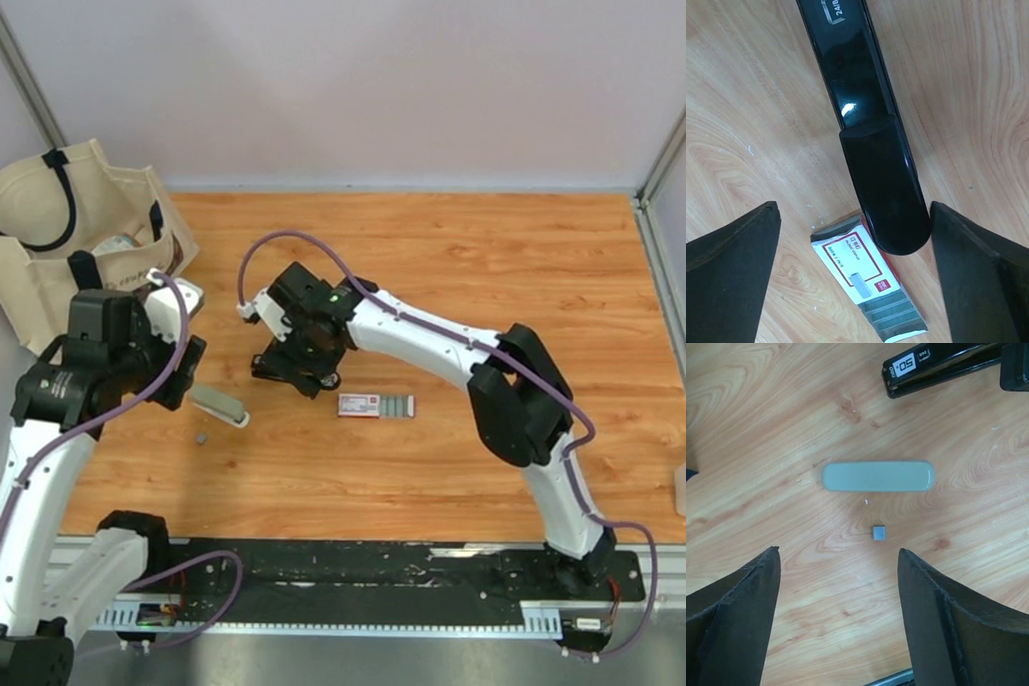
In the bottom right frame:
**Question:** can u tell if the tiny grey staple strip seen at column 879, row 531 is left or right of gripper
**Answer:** right

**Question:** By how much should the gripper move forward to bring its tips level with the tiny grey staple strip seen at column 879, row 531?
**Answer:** 112 mm

